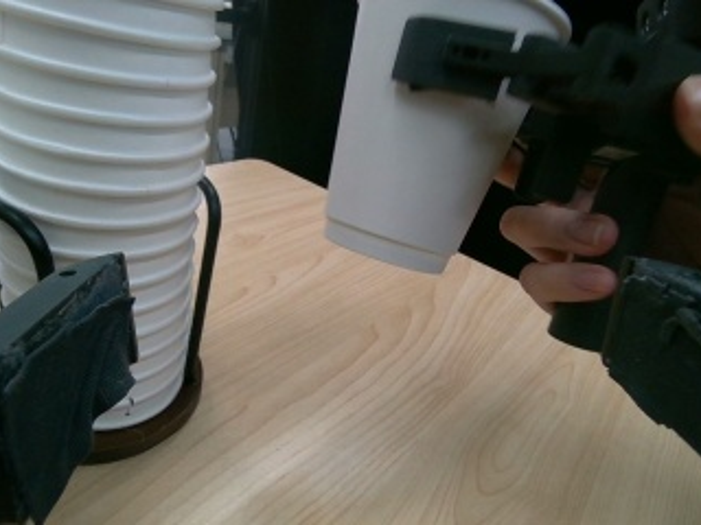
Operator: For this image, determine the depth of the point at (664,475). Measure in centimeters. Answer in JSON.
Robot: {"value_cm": 30.7}
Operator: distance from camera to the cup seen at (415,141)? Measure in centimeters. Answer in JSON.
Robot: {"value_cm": 18.5}
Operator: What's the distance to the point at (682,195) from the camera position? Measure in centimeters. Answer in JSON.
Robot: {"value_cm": 19.5}
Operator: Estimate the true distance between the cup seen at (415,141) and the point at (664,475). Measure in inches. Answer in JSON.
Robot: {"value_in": 10.8}
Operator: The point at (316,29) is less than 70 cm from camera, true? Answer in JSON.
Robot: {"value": false}
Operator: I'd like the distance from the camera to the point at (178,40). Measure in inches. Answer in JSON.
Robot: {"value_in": 6.4}
